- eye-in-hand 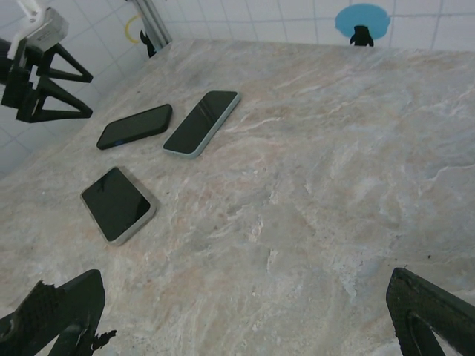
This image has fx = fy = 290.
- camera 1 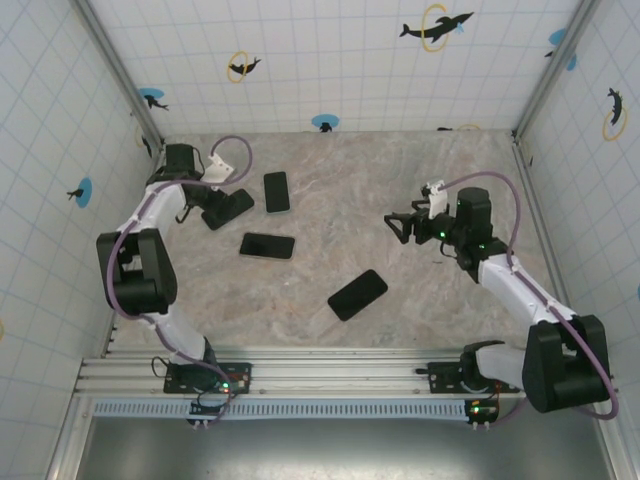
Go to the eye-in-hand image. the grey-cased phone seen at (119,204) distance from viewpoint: 16.0 inches
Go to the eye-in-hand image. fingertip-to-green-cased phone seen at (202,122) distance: 15.6 inches
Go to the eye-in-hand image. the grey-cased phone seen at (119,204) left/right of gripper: left
